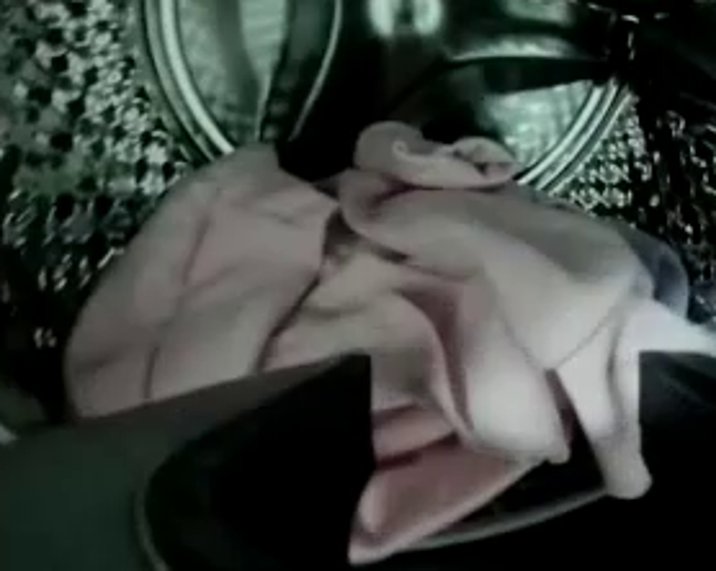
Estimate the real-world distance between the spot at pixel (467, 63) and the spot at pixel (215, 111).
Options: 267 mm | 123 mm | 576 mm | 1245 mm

267 mm

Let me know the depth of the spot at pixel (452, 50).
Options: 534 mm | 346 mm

346 mm

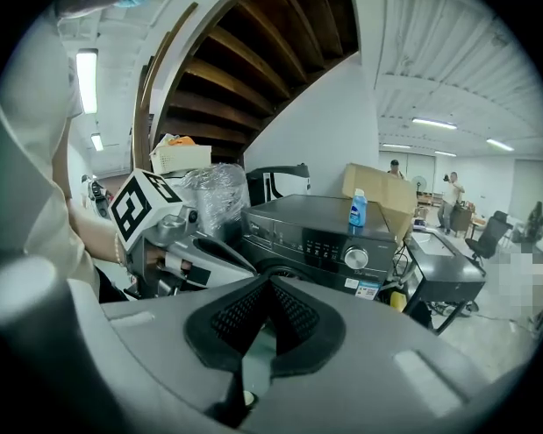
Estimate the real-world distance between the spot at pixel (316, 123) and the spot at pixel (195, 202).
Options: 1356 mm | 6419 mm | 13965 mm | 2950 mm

1356 mm

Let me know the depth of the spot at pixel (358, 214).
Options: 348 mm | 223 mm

348 mm

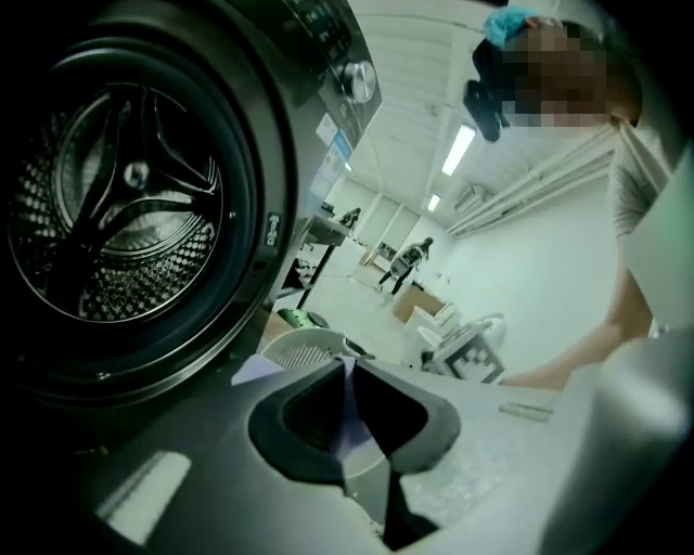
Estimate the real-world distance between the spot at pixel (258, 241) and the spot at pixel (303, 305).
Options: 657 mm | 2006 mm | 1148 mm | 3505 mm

1148 mm

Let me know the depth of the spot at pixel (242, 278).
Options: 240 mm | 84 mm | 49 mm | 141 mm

240 mm

